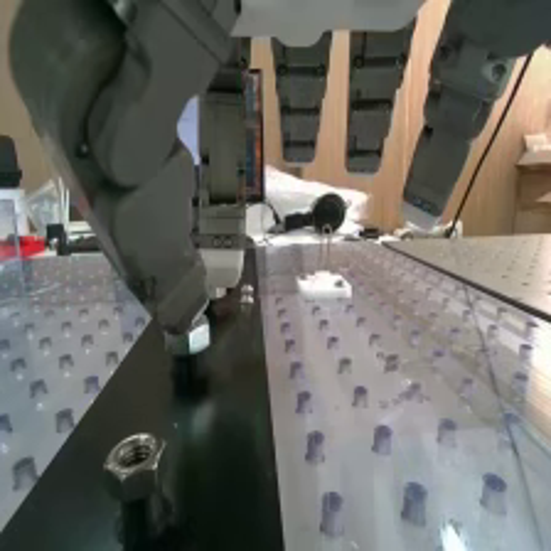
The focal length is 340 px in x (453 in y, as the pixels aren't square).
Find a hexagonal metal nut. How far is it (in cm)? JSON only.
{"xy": [134, 468], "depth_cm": 7.6}
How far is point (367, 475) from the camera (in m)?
0.105
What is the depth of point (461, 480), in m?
0.101
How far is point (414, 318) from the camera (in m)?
0.220
